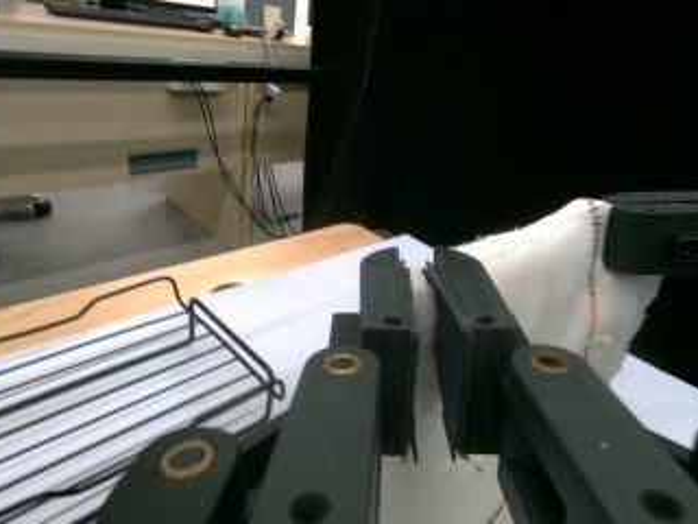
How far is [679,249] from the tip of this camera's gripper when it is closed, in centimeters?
10.8

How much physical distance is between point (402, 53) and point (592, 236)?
137.9cm

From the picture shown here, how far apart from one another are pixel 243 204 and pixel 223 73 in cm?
62.0

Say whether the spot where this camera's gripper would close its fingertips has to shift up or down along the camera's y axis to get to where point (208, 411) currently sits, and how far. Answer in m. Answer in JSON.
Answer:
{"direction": "down", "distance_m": 0.097}

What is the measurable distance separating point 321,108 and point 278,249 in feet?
3.009

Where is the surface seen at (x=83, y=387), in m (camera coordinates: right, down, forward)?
(-0.188, 0.089, 0.342)

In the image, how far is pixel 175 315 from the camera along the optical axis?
1.410ft

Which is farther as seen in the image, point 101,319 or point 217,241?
point 217,241

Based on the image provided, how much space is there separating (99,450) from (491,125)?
125.9cm

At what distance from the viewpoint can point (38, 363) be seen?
1.166 feet

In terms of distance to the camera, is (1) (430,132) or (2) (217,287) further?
(1) (430,132)

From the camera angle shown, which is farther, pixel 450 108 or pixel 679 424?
pixel 450 108

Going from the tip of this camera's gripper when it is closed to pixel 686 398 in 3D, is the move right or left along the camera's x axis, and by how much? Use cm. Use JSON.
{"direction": "right", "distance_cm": 28.7}

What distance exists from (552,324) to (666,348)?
3.608 ft

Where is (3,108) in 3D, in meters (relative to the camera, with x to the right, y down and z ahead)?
(-0.822, -0.366, 1.150)

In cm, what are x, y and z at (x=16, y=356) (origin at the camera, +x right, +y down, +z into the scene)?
(-24.7, 7.0, 35.9)

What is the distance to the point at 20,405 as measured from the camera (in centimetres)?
32.1

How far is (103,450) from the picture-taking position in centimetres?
29.9

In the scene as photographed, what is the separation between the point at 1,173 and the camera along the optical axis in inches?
47.30

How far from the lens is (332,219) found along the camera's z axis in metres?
1.574

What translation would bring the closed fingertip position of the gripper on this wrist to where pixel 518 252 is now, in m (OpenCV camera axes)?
(0.037, -0.011, 0.028)

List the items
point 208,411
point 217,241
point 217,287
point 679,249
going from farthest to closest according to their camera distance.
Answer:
point 217,241 > point 217,287 > point 208,411 > point 679,249

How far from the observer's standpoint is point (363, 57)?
1335 mm

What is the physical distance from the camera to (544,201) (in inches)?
48.21

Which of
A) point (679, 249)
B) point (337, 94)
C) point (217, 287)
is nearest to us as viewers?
point (679, 249)

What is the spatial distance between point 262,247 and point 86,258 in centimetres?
127.2

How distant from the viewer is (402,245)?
0.622m
